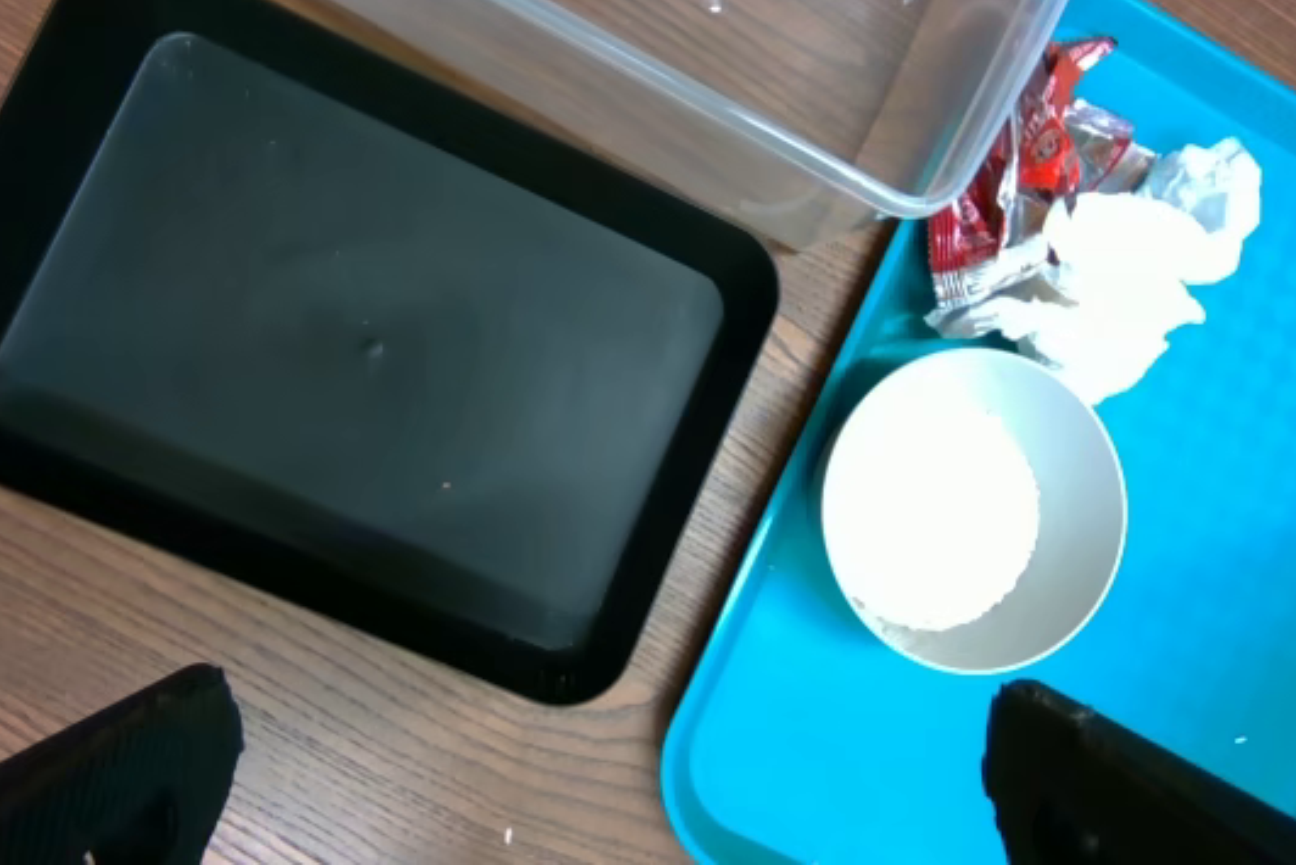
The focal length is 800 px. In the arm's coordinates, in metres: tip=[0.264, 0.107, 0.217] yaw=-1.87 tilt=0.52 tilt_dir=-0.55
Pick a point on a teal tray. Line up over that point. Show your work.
Teal tray: at (1231, 654)
Where the gripper would land: (533, 539)
Error right in the image ~ 0.314 m
Error up in the image ~ -0.053 m
Image right, in the arm's axes = (cos(yaw), sin(yaw)) = (cos(-1.87), sin(-1.87)) = (-0.295, -0.956)
Image up, in the arm's axes = (-sin(yaw), cos(yaw)) = (0.956, -0.295)
Move = error right * image right + error up * image up = 0.314 * (-0.295, -0.956) + (-0.053) * (0.956, -0.295) = (-0.143, -0.285) m
Goal = tip + move = (0.264, 0.107) + (-0.143, -0.285) = (0.121, -0.178) m
Distance to move = sqrt((-0.143)**2 + (-0.285)**2) = 0.319 m
Lined up to begin with (within 0.02 m)? 0.319 >= 0.02, so no
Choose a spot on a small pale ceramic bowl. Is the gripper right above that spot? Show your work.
Small pale ceramic bowl: at (978, 381)
Where the gripper would land: (533, 539)
Error right in the image ~ 0.175 m
Error up in the image ~ 0.066 m
Image right, in the arm's axes = (cos(yaw), sin(yaw)) = (cos(-1.87), sin(-1.87)) = (-0.295, -0.956)
Image up, in the arm's axes = (-sin(yaw), cos(yaw)) = (0.956, -0.295)
Move = error right * image right + error up * image up = 0.175 * (-0.295, -0.956) + 0.066 * (0.956, -0.295) = (0.011, -0.187) m
Goal = tip + move = (0.264, 0.107) + (0.011, -0.187) = (0.275, -0.080) m
Distance to move = sqrt(0.011**2 + (-0.187)**2) = 0.187 m
Lined up (within 0.02 m)? 0.187 >= 0.02, so no
